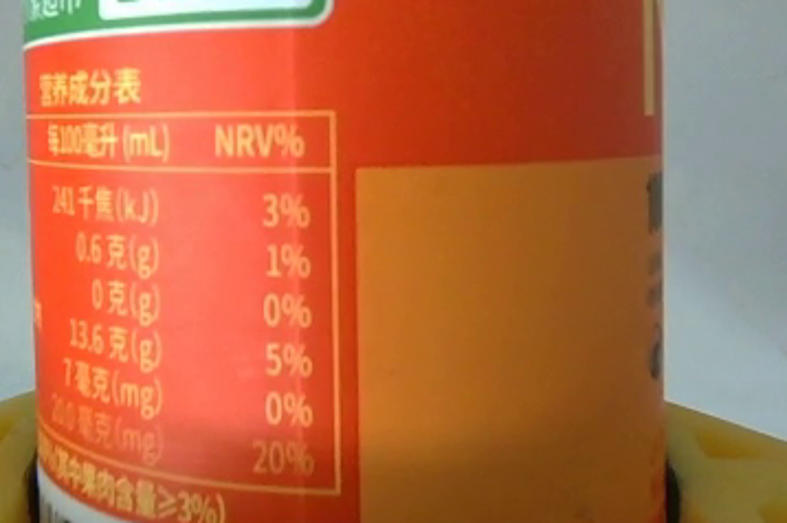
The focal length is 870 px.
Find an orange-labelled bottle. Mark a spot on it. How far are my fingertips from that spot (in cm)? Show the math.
Where the fingertips would meet: pixel (359, 442), depth ≈ 9.4 cm
Orange-labelled bottle: pixel (374, 181), depth ≈ 5.6 cm
Ahead = object depth − fingertip depth = 5.6 − 9.4 = -3.8 cm
Right of the fingertips ≈ 0.0 cm
Down from the fingertips ≈ -3.1 cm
Total distance = √(ahead² + right² + down²) = √((-3.8)² + 0.0² + (-3.1)²) = 4.9 cm
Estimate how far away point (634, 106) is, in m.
0.065
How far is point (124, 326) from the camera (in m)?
0.059
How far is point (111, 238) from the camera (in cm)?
6.0
